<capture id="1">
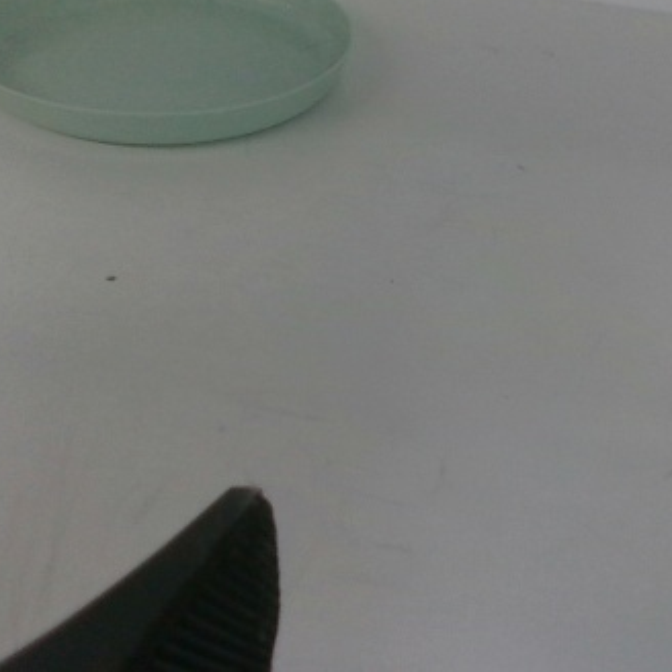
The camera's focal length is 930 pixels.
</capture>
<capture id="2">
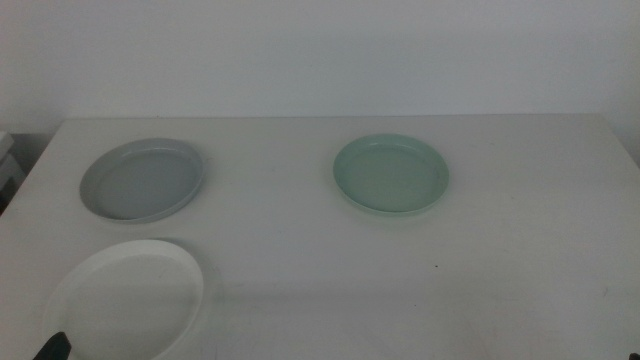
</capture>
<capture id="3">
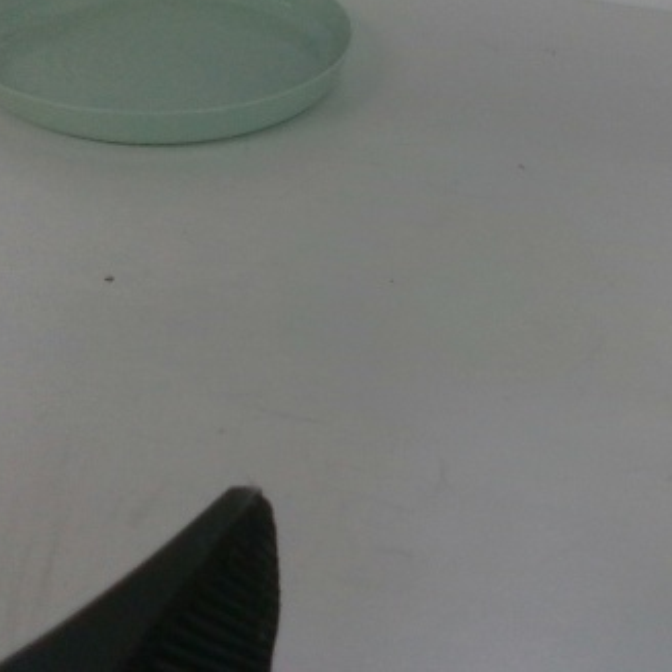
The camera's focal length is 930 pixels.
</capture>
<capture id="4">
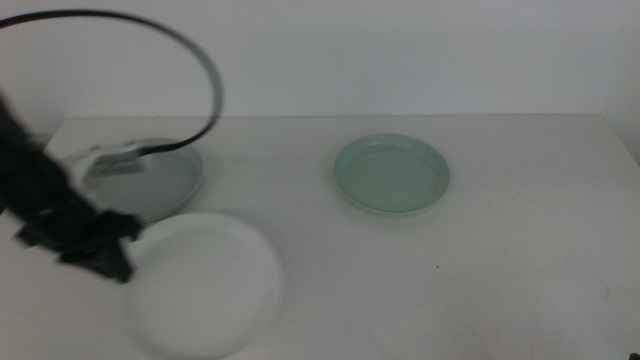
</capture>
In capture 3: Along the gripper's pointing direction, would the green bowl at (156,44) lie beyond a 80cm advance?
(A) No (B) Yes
A
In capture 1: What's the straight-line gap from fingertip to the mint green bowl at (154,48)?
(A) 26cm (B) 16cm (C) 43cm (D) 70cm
C
